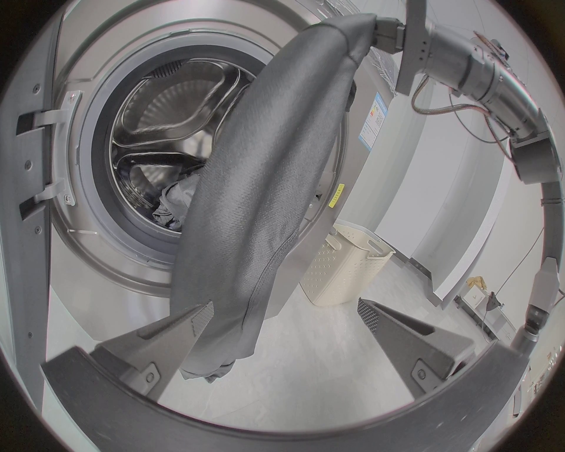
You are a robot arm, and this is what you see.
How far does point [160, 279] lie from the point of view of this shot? 197 mm
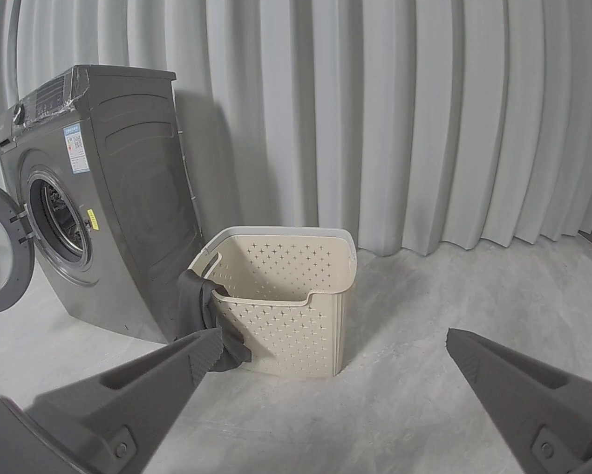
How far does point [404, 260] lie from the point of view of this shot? 1076 mm
